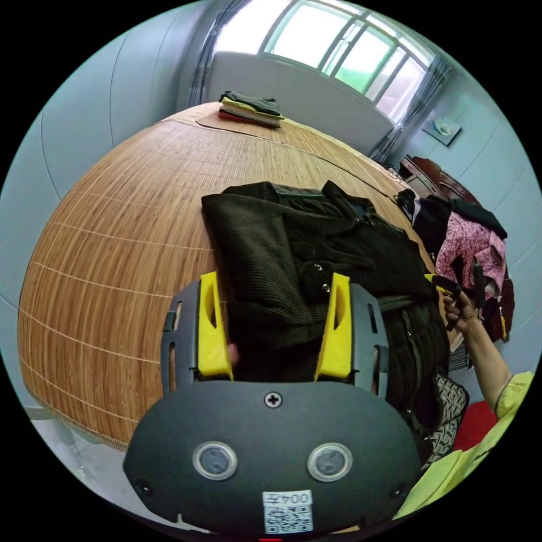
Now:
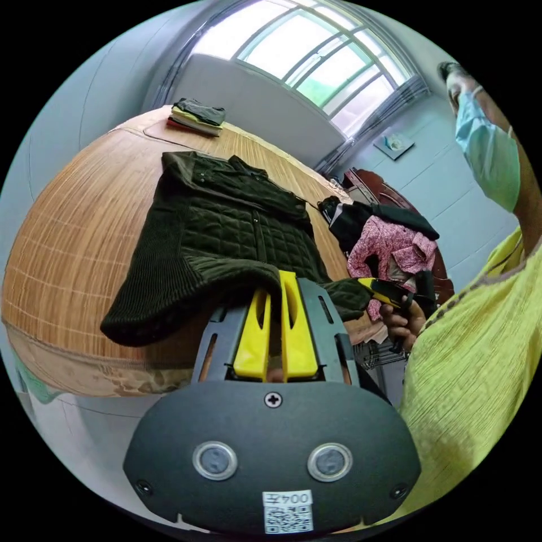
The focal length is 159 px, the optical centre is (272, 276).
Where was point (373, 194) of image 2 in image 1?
[434, 184]
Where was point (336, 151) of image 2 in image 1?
[387, 138]
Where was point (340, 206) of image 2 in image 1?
[417, 201]
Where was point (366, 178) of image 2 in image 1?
[424, 166]
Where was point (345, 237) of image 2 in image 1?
[428, 237]
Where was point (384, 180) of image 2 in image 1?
[442, 168]
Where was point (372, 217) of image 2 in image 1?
[452, 214]
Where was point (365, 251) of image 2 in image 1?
[453, 254]
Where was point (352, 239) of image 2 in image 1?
[435, 239]
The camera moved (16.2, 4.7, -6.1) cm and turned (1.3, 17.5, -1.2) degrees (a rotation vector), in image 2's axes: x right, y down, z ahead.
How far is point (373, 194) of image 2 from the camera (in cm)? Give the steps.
Same point in image 1: (434, 184)
Lens distortion: too large to triangulate
Estimated depth ≈ 145.6 cm
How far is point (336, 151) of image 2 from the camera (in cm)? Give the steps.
Same point in image 1: (387, 138)
Lens distortion: too large to triangulate
Estimated depth ≈ 172.1 cm
